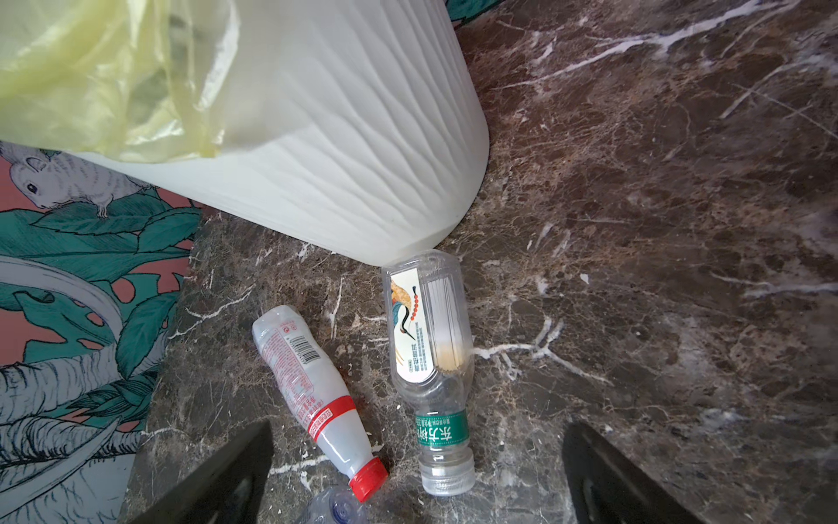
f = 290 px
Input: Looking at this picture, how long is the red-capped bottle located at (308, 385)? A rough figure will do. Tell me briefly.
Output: It's 8 in long.
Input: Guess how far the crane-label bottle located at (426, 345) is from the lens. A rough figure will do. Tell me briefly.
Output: 8 in.
